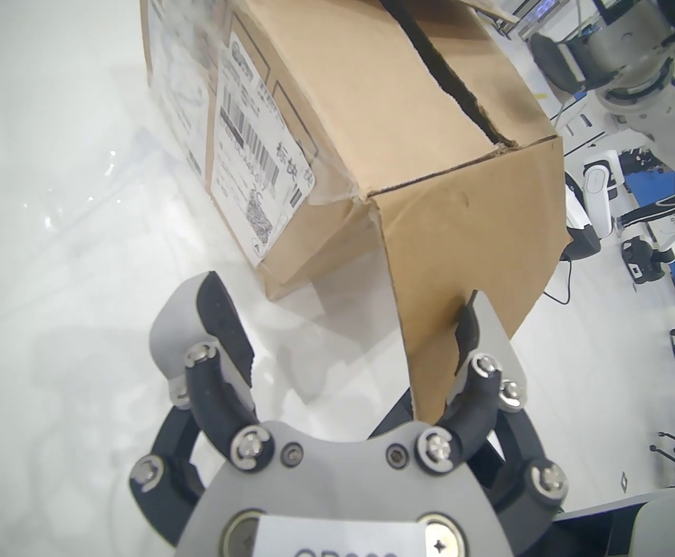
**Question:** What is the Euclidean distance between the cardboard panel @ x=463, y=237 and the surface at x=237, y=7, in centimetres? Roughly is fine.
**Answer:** Estimated: 14 cm.

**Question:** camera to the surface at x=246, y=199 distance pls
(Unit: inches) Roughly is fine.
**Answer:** Estimated at 6 in.

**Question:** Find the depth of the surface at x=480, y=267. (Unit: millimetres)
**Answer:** The camera is 134 mm from the surface at x=480, y=267.

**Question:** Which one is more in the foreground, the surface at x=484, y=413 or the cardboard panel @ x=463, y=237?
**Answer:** The surface at x=484, y=413 is in front.

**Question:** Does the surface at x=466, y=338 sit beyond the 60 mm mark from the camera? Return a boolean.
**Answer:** true

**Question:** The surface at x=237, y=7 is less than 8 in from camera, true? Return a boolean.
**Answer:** true

